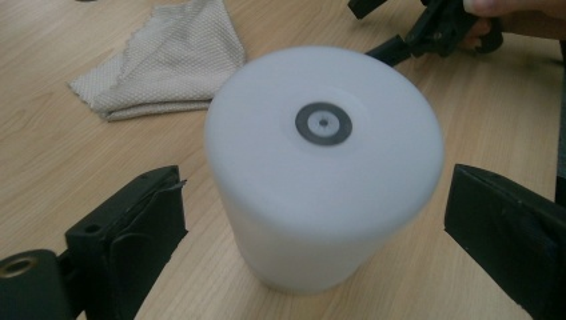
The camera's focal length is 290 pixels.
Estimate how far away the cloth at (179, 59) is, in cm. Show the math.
Physical span ≈ 14.0 cm
Edge pixels: (109, 121), (229, 16)
Apparent span = √((229 - 109)² + (121 - 16)²) = 159 px
Distance = focal length × physical span / apparent span = 290 × 14.0 / 159 = 25.5 cm
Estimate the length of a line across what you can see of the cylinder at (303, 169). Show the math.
Physical span ≈ 7.9 cm
Edge pixels: (223, 197), (438, 123)
Apparent span = √((438 - 223)² + (197 - 123)²) = 227 px
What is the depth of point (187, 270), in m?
0.187
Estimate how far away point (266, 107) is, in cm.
10.3
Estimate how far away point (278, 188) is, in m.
0.087
